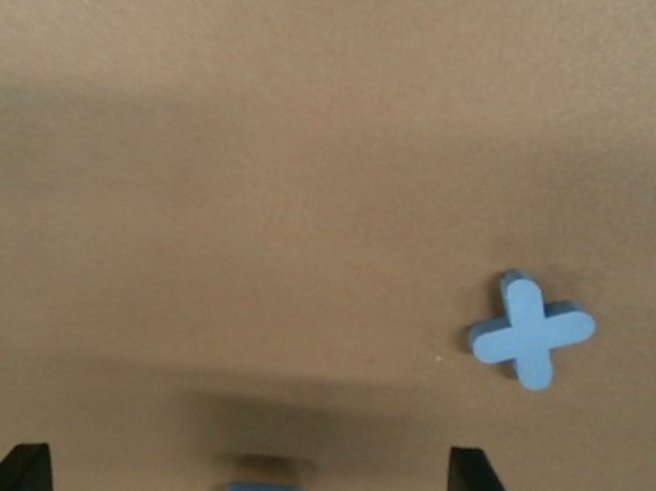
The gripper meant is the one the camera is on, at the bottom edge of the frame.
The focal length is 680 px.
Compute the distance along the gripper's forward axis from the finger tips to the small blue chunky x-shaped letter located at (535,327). ~0.7 centimetres
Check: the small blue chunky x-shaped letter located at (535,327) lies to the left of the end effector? no
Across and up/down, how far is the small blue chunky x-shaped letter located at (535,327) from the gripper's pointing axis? 7.1 centimetres right; 3.8 centimetres up
